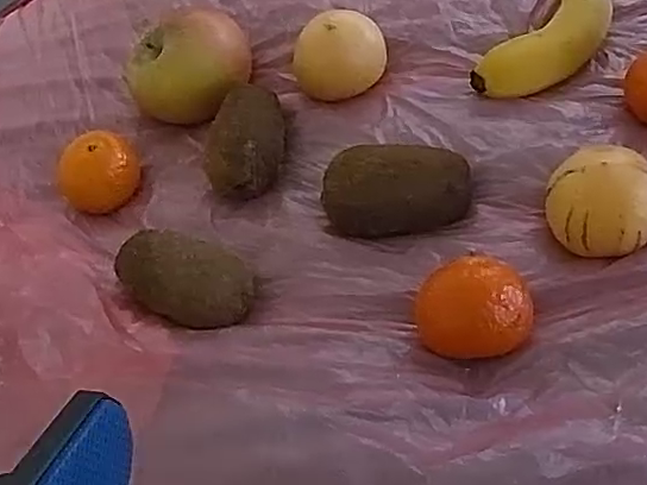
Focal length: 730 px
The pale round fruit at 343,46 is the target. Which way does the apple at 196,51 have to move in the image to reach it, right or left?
Right
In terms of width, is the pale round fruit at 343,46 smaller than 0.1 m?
Yes
